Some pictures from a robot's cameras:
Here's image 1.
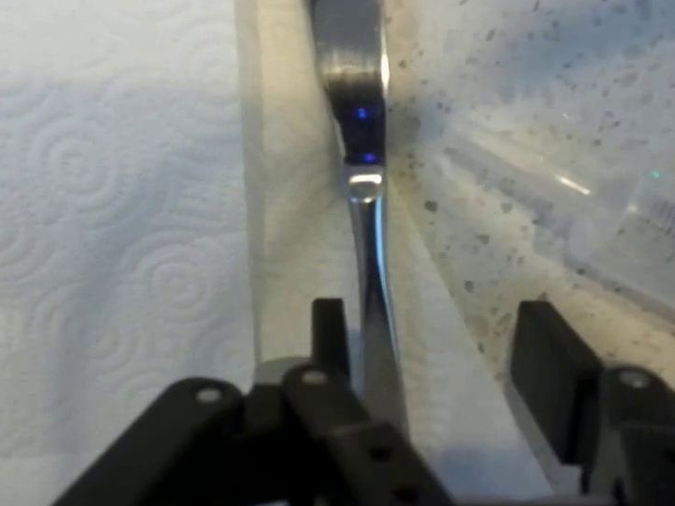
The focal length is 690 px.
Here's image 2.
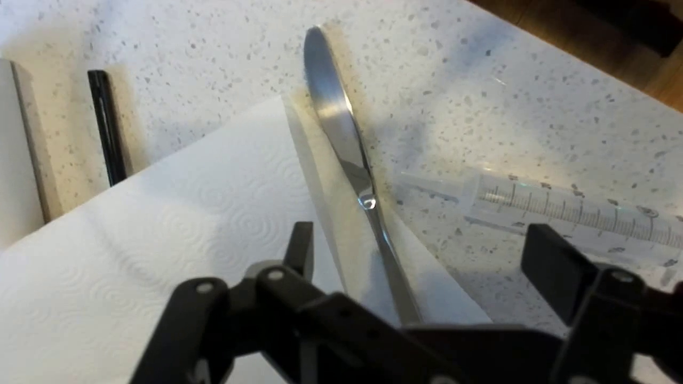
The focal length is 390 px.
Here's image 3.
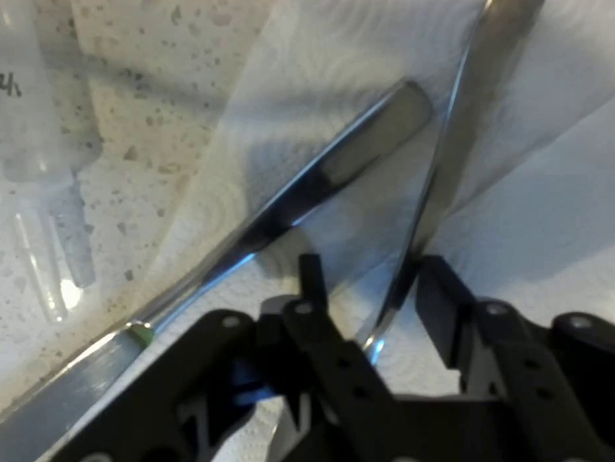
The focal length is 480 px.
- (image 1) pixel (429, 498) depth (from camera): 86 millimeters.
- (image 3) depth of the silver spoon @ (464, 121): 159 millimeters.
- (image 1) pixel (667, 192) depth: 159 millimeters.
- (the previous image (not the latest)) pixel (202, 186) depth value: 226 millimeters.
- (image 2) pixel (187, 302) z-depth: 100 millimeters.
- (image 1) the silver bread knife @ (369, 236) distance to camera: 183 millimeters.
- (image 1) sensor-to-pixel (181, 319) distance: 182 millimeters.
